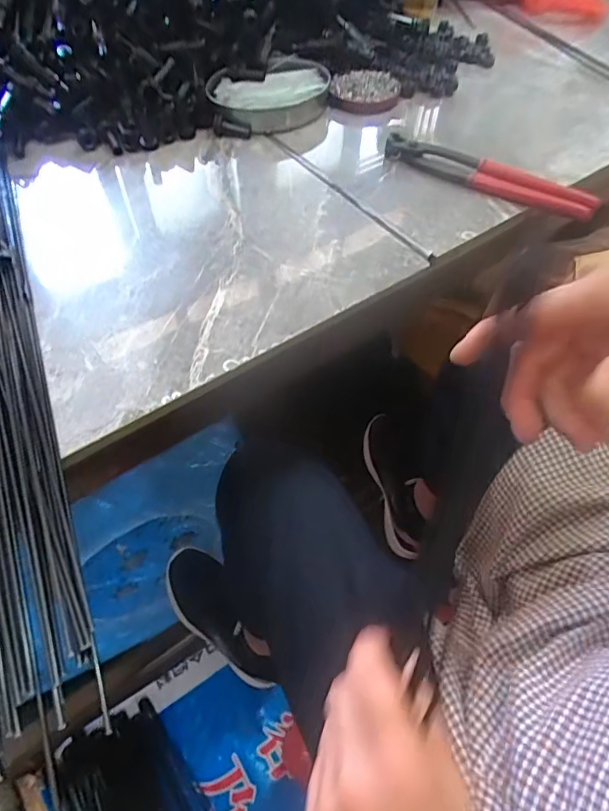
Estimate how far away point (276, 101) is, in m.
0.54
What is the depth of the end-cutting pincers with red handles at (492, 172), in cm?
47.4
